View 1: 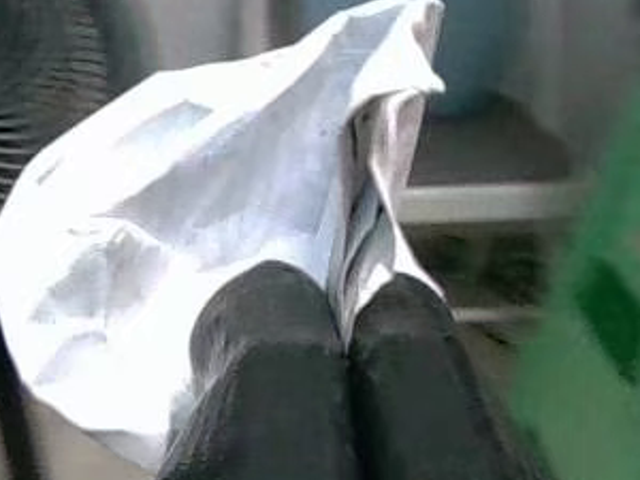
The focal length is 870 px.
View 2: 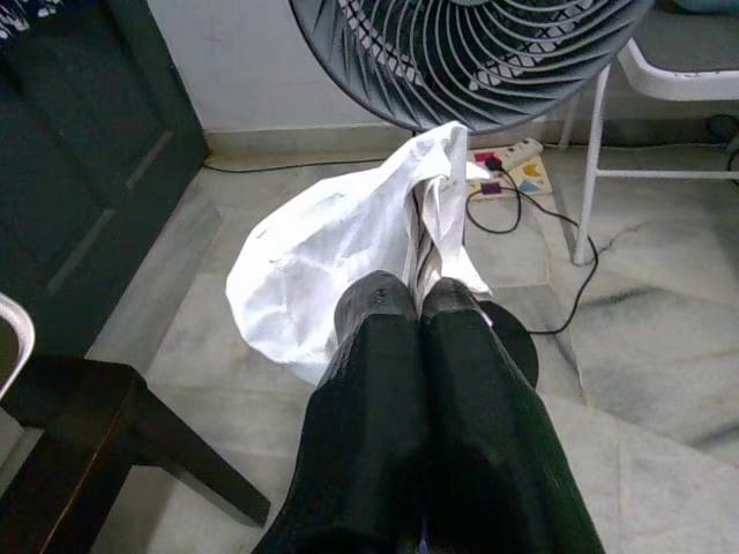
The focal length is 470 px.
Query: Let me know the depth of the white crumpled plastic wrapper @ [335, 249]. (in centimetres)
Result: About 11.6 cm.
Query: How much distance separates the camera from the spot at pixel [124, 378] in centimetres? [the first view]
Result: 10.9 cm or so.
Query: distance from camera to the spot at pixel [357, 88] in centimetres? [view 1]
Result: About 11.0 cm.
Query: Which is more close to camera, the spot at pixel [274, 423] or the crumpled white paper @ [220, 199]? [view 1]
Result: The spot at pixel [274, 423] is the nearer one.
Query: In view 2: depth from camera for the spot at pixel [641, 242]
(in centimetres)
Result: About 93.1 cm from the camera.
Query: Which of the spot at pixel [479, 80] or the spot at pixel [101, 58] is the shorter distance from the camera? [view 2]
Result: The spot at pixel [479, 80] is nearer.
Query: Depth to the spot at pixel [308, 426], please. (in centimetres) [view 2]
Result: The spot at pixel [308, 426] sits about 6.4 cm away.
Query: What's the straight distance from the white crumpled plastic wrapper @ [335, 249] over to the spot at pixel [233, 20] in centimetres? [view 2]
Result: Straight line: 116.8 cm.
